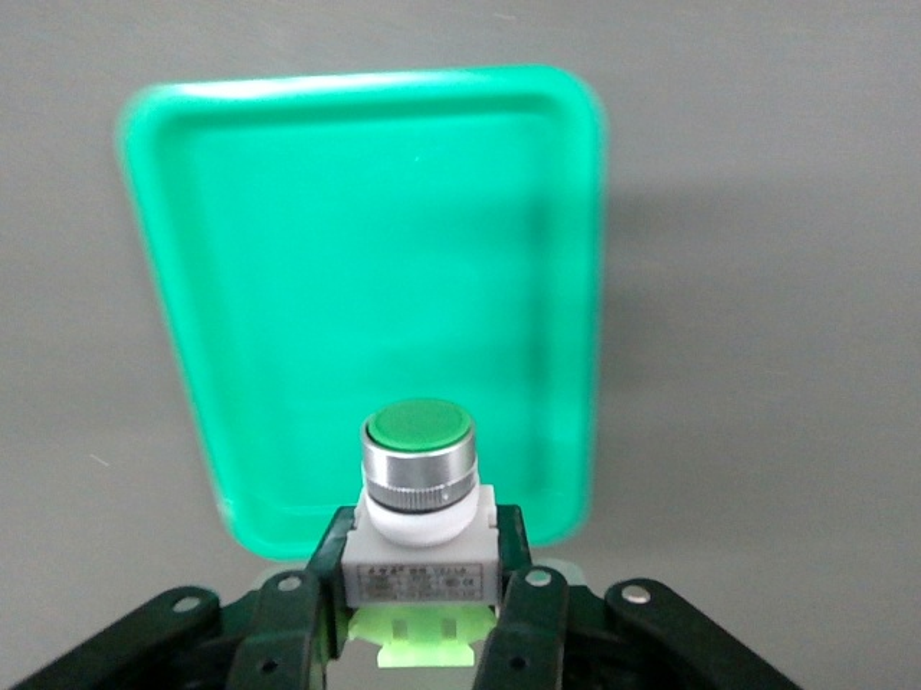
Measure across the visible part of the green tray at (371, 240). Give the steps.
Actual size ≈ 27.1 cm
Edge pixels: (169, 325), (597, 300)
Size in the image = √((597 - 169)² + (325 - 300)²) = 429 px
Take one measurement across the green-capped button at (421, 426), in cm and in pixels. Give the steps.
Actual size ≈ 2.5 cm
Edge pixels: (367, 426), (471, 426)
Size in the image = 471 - 367 = 104 px
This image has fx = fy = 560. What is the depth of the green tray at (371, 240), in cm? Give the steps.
Distance = focal length · actual size / size in the image = 560 · 27.1 / 429 = 35.4 cm
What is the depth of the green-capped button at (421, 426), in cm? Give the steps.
Distance = focal length · actual size / size in the image = 560 · 2.5 / 104 = 13.5 cm
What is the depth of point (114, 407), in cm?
40.0
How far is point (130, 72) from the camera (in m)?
0.313
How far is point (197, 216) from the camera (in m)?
0.342
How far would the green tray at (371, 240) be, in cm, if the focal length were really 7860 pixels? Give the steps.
Distance = focal length · actual size / size in the image = 7860 · 27.1 / 429 = 496.5 cm
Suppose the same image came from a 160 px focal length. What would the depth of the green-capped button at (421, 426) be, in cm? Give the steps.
Distance = focal length · actual size / size in the image = 160 · 2.5 / 104 = 3.8 cm
